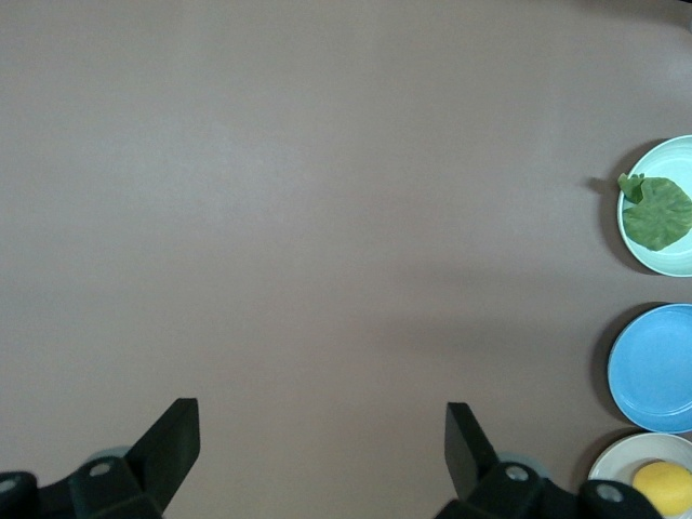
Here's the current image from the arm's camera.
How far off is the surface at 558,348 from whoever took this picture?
about 631 millimeters
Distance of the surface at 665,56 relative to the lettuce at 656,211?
about 218 millimeters
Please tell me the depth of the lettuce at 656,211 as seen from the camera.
about 598 millimeters
